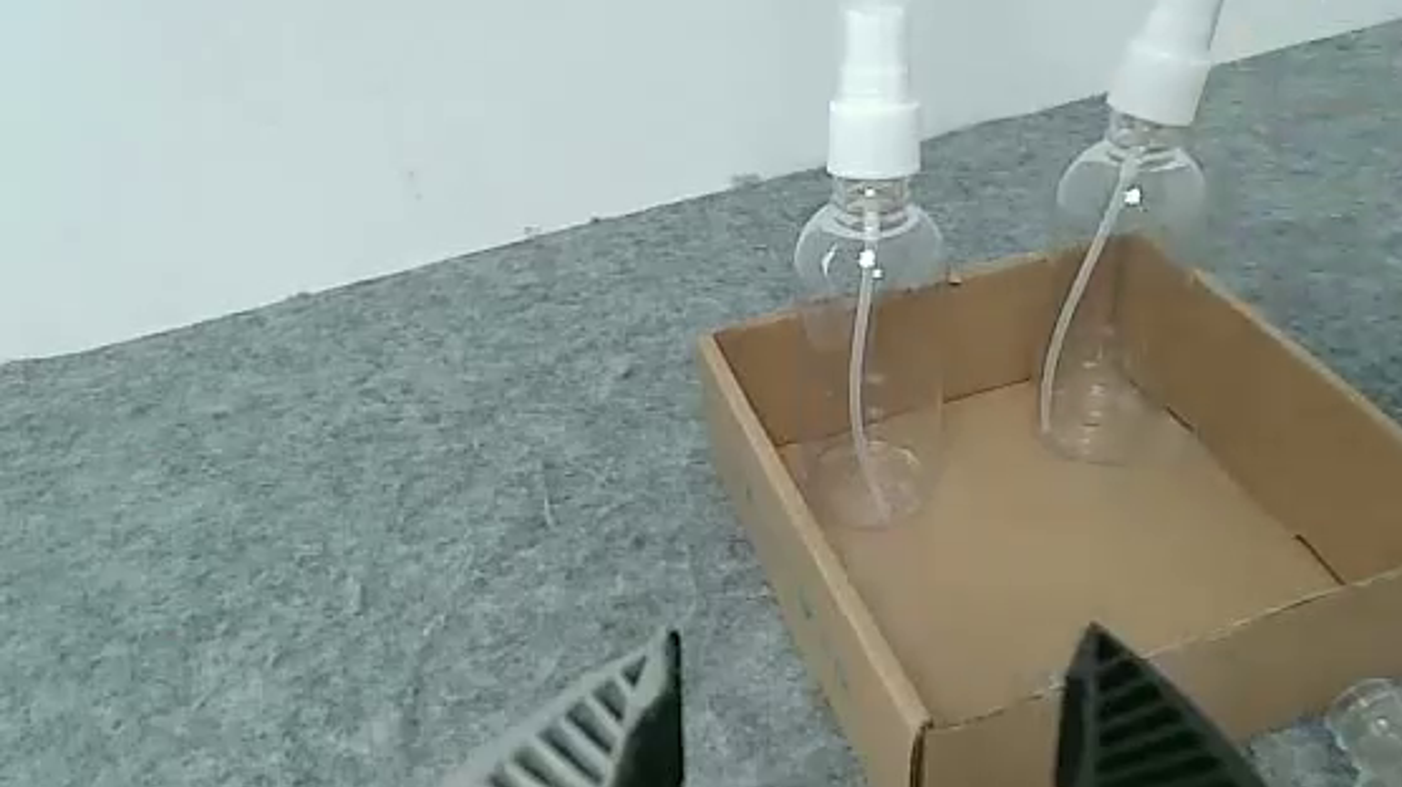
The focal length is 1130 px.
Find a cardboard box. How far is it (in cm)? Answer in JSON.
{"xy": [1292, 551], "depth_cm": 32.5}
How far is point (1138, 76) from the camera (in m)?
0.29
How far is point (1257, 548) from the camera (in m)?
0.33
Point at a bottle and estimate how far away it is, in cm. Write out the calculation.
Pixel: (871, 273)
Edges: (795, 266), (941, 258)
Span in the image = √((941 - 795)² + (266 - 258)²) = 146 px
Real span ≈ 3.9 cm
Depth = focal length · real span / span in the image = 1130 · 3.9 / 146 = 30.2 cm
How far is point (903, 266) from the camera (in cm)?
30.0
